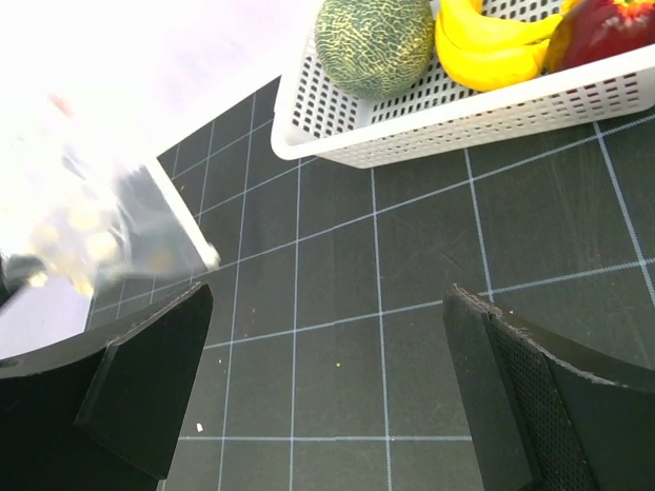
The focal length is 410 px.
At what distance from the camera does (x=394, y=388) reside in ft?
1.175

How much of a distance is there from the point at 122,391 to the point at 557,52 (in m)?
0.340

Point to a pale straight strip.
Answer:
[185,223]

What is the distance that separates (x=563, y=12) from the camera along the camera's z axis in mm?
308

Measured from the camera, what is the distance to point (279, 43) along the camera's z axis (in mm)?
615

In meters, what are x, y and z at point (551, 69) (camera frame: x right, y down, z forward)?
(0.168, -0.132, 0.304)

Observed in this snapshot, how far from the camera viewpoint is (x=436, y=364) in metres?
0.342

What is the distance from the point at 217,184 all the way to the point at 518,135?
45.3 centimetres

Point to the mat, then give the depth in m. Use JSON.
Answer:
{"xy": [340, 384], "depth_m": 0.393}

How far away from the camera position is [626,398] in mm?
60

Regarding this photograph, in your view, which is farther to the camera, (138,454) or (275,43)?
(275,43)

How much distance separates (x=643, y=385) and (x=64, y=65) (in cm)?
81.5

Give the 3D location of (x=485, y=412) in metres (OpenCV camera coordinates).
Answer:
(0.043, 0.045, 0.110)

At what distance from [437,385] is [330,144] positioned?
22.1cm

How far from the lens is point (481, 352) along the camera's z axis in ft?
0.370

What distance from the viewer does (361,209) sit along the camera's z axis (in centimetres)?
44.7

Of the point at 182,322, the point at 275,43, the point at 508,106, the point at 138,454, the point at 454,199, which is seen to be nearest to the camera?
the point at 138,454

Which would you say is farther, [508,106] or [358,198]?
[358,198]

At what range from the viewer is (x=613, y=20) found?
9.92 inches
